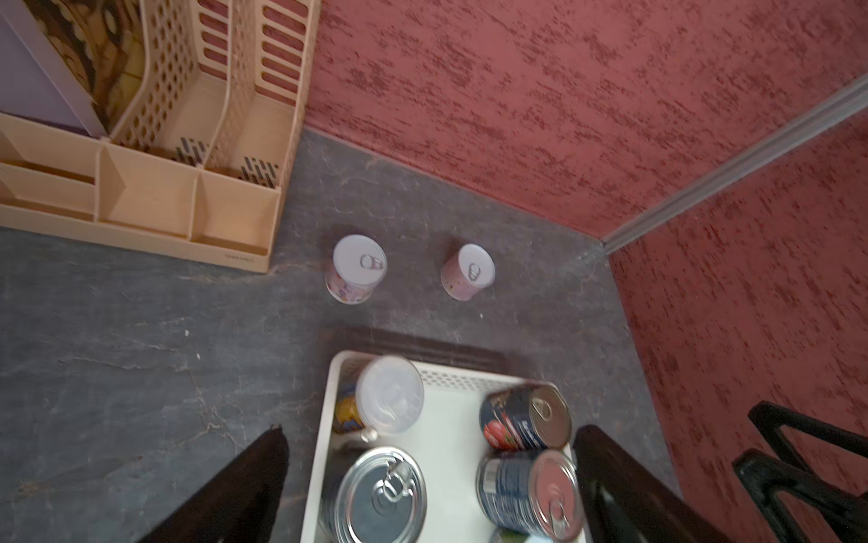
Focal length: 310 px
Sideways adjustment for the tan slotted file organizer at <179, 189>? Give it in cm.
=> left 29.4 cm
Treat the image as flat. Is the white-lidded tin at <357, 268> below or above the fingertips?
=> above
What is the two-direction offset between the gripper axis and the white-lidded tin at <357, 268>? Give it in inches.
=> left 3.9 in / down 3.9 in
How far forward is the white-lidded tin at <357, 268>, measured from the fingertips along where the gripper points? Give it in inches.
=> about 12.2 in
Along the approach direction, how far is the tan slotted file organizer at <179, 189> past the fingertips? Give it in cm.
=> about 29.5 cm
